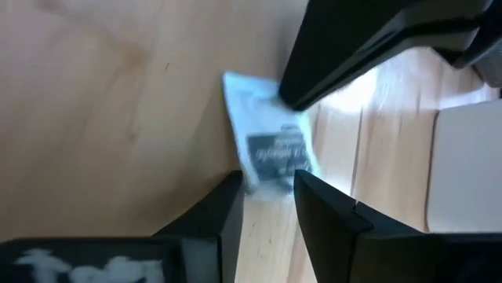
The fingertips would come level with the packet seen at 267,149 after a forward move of 0.009 meters.
